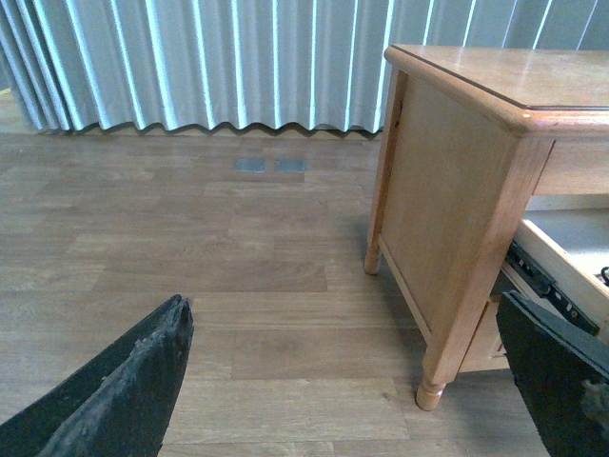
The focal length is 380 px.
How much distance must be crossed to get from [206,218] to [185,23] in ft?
3.159

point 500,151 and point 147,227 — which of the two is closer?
point 500,151

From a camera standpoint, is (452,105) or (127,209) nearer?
(452,105)

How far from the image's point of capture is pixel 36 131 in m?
1.894

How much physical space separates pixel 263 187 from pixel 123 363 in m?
1.358

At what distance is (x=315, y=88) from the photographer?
6.043 ft

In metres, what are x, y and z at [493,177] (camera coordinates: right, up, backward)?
(0.203, 0.060, -0.406)

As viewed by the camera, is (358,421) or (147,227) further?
(147,227)

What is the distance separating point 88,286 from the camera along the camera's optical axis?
921 millimetres

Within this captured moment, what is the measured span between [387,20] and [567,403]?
188.2 centimetres

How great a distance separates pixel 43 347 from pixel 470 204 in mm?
832

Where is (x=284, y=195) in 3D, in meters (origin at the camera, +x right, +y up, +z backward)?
(-0.071, 0.136, -1.353)

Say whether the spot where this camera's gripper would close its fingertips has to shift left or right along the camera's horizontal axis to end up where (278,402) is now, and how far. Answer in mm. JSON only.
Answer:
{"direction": "left", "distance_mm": 56}

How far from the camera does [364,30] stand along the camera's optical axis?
1.701 meters

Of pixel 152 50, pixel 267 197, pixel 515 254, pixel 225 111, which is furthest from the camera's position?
pixel 225 111

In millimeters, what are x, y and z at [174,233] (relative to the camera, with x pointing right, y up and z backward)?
(-385, 0, -1129)

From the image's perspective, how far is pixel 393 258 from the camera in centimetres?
80.9

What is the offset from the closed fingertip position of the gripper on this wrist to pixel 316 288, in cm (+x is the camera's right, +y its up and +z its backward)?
(2.0, -11.6, -82.6)

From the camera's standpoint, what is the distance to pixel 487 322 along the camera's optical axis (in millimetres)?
524

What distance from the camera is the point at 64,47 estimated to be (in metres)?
1.620

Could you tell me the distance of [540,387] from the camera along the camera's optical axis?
0.085 meters

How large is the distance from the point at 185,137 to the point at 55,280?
1.085 metres

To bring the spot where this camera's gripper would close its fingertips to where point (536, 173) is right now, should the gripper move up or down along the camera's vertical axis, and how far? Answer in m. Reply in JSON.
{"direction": "up", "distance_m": 0.080}

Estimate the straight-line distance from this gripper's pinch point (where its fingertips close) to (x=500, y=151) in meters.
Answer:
0.360

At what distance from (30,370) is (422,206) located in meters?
0.779

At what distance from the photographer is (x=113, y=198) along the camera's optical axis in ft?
4.298

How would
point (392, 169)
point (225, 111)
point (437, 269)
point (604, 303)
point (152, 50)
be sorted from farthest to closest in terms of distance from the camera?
point (225, 111) → point (152, 50) → point (392, 169) → point (437, 269) → point (604, 303)
